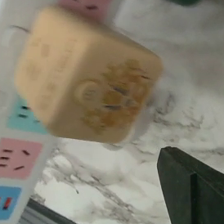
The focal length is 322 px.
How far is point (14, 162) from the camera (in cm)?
24.4
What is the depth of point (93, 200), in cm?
43.5
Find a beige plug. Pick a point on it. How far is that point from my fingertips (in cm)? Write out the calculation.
Where the fingertips would meet: pixel (68, 156), depth ≈ 14.9 cm
Beige plug: pixel (87, 75), depth ≈ 15.6 cm
Forward = object depth - fingertip depth = 15.6 - 14.9 = 0.7 cm
Right of the fingertips ≈ 0.9 cm
Down from the fingertips ≈ -3.8 cm
Distance = sqrt(forward^2 + right^2 + down^2) = sqrt(0.7^2 + 0.9^2 + (-3.8)^2) = 4.0 cm
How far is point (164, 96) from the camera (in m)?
0.277
